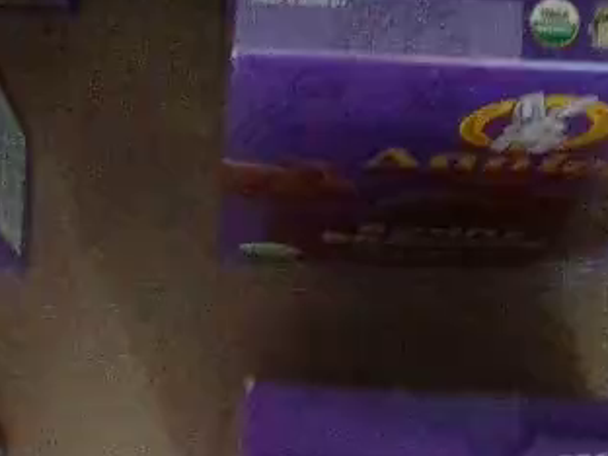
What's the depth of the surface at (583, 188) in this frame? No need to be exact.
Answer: 31 cm
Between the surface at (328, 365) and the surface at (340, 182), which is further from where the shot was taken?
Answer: the surface at (328, 365)
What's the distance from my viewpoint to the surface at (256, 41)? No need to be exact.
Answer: 23 cm
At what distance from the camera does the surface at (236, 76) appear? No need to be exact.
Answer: 24 cm
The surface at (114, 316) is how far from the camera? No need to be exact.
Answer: 42 cm
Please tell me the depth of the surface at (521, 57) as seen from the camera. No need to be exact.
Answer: 23 cm
